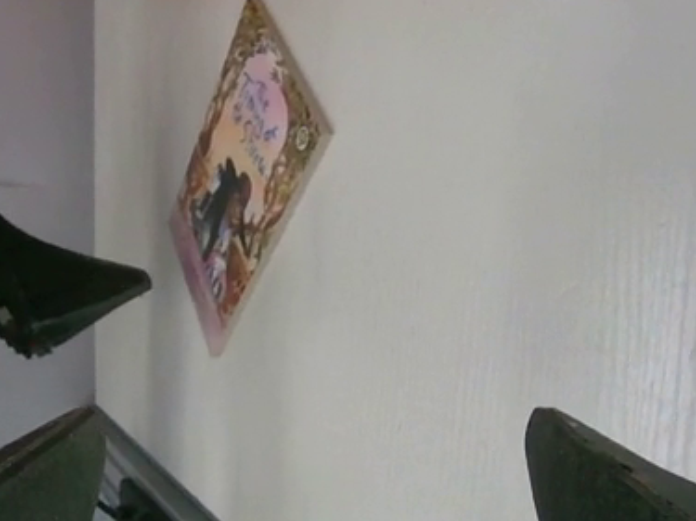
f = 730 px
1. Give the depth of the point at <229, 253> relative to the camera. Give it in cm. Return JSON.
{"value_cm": 47.9}
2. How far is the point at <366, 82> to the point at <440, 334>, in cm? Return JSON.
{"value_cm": 12.6}
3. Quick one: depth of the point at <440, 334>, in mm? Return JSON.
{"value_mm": 303}
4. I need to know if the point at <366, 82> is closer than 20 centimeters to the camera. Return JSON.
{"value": false}
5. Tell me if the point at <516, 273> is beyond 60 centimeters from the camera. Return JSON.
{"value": false}
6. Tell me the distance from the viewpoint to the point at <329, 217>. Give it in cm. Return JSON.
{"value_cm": 37.7}
